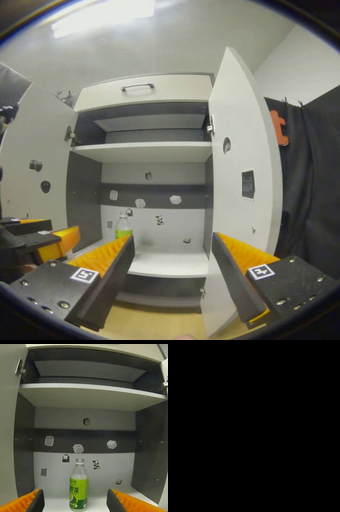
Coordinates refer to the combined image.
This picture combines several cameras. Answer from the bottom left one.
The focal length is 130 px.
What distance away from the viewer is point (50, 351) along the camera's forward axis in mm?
344

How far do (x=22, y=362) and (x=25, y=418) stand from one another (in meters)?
0.214

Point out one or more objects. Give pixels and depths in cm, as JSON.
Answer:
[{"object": "bottle", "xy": [78, 487], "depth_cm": 36.2}]

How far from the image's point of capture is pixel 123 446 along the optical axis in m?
0.589

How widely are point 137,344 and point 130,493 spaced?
0.688 m

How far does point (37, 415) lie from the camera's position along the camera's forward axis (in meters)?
0.552

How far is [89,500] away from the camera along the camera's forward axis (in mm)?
453

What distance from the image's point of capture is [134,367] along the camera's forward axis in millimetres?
435

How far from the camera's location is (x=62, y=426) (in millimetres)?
564

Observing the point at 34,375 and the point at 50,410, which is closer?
the point at 34,375

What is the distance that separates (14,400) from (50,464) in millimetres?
362

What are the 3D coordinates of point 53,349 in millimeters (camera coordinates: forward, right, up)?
(334, -91, 283)

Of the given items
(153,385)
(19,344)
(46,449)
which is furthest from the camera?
(46,449)

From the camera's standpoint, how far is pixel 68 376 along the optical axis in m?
0.576

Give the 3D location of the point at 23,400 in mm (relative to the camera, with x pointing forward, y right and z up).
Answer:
(389, -198, 104)

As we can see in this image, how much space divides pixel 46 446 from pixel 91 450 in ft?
0.650

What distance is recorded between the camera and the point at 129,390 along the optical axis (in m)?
0.362

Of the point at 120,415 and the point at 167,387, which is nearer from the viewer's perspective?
the point at 167,387
